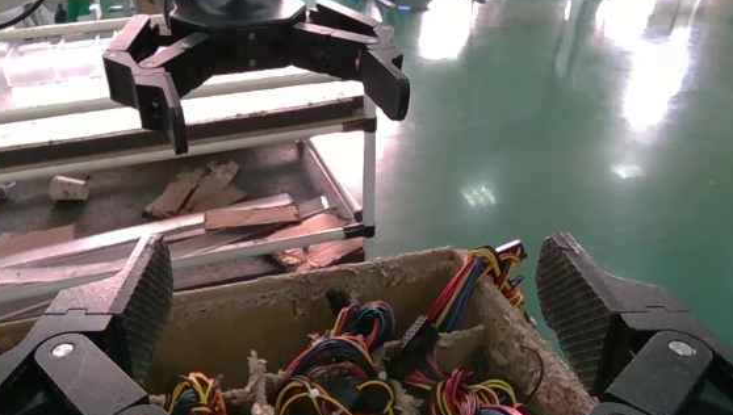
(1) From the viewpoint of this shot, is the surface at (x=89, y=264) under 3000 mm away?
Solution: Yep.
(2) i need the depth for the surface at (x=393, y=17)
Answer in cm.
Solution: 451.5 cm.
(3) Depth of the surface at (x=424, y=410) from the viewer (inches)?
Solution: 15.9 in.
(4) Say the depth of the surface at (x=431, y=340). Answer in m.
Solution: 0.421 m.
